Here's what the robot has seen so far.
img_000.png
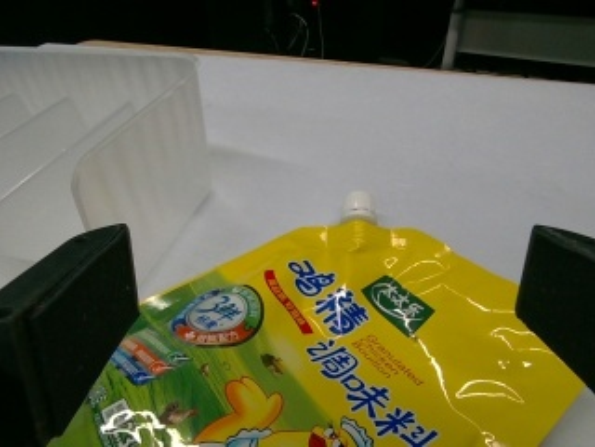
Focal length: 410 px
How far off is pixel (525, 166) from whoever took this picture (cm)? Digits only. 29.0
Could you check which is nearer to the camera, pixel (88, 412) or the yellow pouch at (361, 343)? pixel (88, 412)
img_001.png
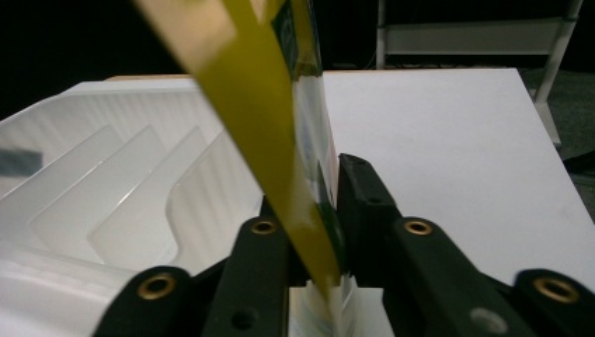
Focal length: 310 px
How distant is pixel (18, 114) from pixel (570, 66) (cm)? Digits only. 222.4
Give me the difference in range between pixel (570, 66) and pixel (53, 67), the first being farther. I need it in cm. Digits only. 39.6
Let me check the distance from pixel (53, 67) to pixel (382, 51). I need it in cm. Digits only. 148.0
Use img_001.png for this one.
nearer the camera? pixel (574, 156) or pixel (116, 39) pixel (574, 156)
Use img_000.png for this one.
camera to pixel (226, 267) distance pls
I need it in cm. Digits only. 21.3
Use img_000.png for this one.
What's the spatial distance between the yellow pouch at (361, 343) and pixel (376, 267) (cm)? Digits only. 4.5
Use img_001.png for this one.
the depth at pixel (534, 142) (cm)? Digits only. 27.5
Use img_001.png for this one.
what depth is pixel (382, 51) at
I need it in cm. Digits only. 157.9
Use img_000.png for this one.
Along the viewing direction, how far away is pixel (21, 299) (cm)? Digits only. 6.0
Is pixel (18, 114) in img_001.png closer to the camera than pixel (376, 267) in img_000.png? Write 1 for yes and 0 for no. 0
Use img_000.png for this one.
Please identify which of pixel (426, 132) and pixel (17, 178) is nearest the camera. pixel (17, 178)
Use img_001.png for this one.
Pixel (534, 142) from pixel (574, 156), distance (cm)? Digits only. 108.8
